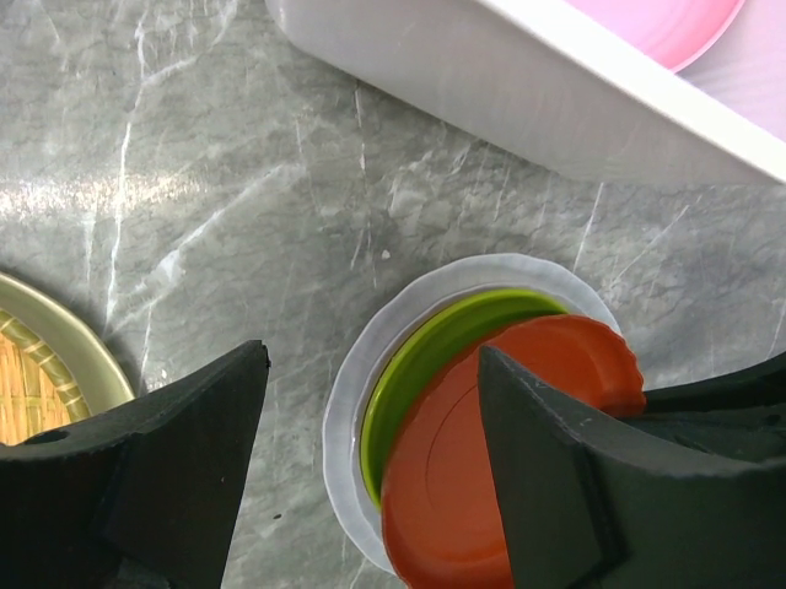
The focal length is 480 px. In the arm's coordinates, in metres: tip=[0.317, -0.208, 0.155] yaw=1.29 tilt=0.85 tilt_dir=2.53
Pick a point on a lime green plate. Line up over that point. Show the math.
Lime green plate: pixel (473, 318)
Where the gripper would land: (298, 305)
Gap right in the picture ~ 0.075 m
Gap up in the picture ~ 0.000 m
Picture right, in the arm's axes = (cos(yaw), sin(yaw)) = (cos(1.29), sin(1.29)) = (0.277, 0.961)
Picture up, in the arm's axes = (-sin(yaw), cos(yaw)) = (-0.961, 0.277)
Move = gap right * picture right + gap up * picture up = 0.075 * (0.277, 0.961) + 0.000 * (-0.961, 0.277) = (0.021, 0.072) m
Target = tip + move = (0.317, -0.208) + (0.021, 0.072) = (0.338, -0.136) m
Distance to move = sqrt(0.021**2 + 0.072**2) = 0.075 m
Lined up before the move (within 0.02 m)? 0.075 >= 0.02, so no
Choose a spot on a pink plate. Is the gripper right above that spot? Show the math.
Pink plate: pixel (672, 31)
Where the gripper would land: (298, 305)
Gap right in the picture ~ 0.194 m
Gap up in the picture ~ 0.156 m
Picture right, in the arm's axes = (cos(yaw), sin(yaw)) = (cos(1.29), sin(1.29)) = (0.277, 0.961)
Picture up, in the arm's axes = (-sin(yaw), cos(yaw)) = (-0.961, 0.277)
Move = gap right * picture right + gap up * picture up = 0.194 * (0.277, 0.961) + 0.156 * (-0.961, 0.277) = (-0.096, 0.230) m
Target = tip + move = (0.317, -0.208) + (-0.096, 0.230) = (0.221, 0.022) m
Distance to move = sqrt((-0.096)**2 + 0.230**2) = 0.249 m
Lined up (within 0.02 m)? 0.249 >= 0.02, so no
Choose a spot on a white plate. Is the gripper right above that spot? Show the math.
White plate: pixel (468, 276)
Where the gripper would land: (298, 305)
Gap right in the picture ~ 0.087 m
Gap up in the picture ~ 0.019 m
Picture right, in the arm's axes = (cos(yaw), sin(yaw)) = (cos(1.29), sin(1.29)) = (0.277, 0.961)
Picture up, in the arm's axes = (-sin(yaw), cos(yaw)) = (-0.961, 0.277)
Move = gap right * picture right + gap up * picture up = 0.087 * (0.277, 0.961) + 0.019 * (-0.961, 0.277) = (0.006, 0.089) m
Target = tip + move = (0.317, -0.208) + (0.006, 0.089) = (0.323, -0.119) m
Distance to move = sqrt(0.006**2 + 0.089**2) = 0.089 m
Lined up (within 0.02 m)? 0.089 >= 0.02, so no
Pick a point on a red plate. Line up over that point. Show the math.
Red plate: pixel (443, 536)
Where the gripper would land: (298, 305)
Gap right in the picture ~ 0.072 m
Gap up in the picture ~ -0.128 m
Picture right, in the arm's axes = (cos(yaw), sin(yaw)) = (cos(1.29), sin(1.29)) = (0.277, 0.961)
Picture up, in the arm's axes = (-sin(yaw), cos(yaw)) = (-0.961, 0.277)
Move = gap right * picture right + gap up * picture up = 0.072 * (0.277, 0.961) + (-0.128) * (-0.961, 0.277) = (0.143, 0.034) m
Target = tip + move = (0.317, -0.208) + (0.143, 0.034) = (0.460, -0.174) m
Distance to move = sqrt(0.143**2 + 0.034**2) = 0.147 m
Lined up before the move (within 0.02 m)? 0.147 >= 0.02, so no
